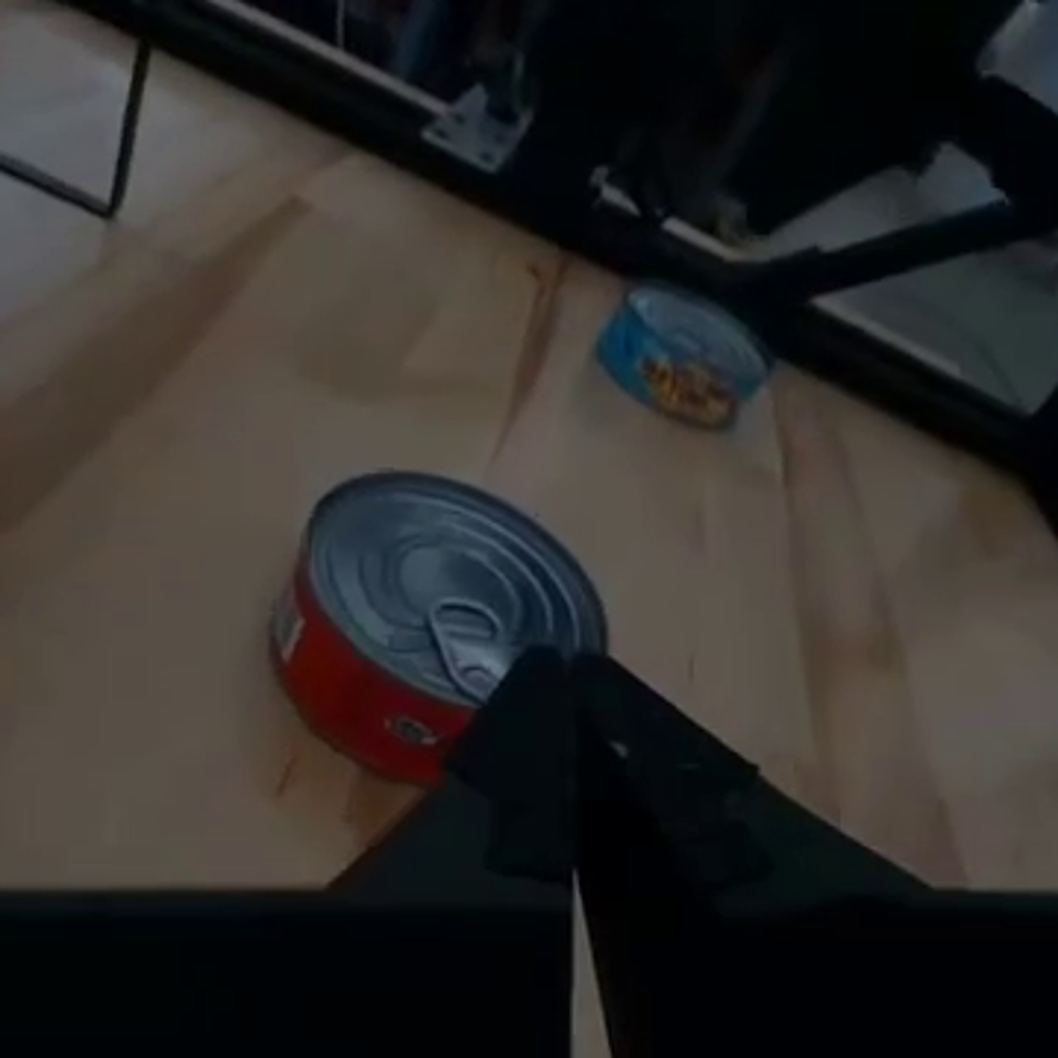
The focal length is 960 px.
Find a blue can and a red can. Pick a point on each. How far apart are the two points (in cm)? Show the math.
Blue can: pixel (683, 351), depth ≈ 45.0 cm
Red can: pixel (427, 615), depth ≈ 23.5 cm
Difference across the image ≈ 15.0 cm
Depth difference = 45.0 − 23.5 = 21.5 cm
Total distance = √(difference across the image² + depth difference²) = √(15.0² + 21.5²) = 26.2 cm
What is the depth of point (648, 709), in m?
0.088
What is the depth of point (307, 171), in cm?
50.7
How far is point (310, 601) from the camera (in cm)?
22.6
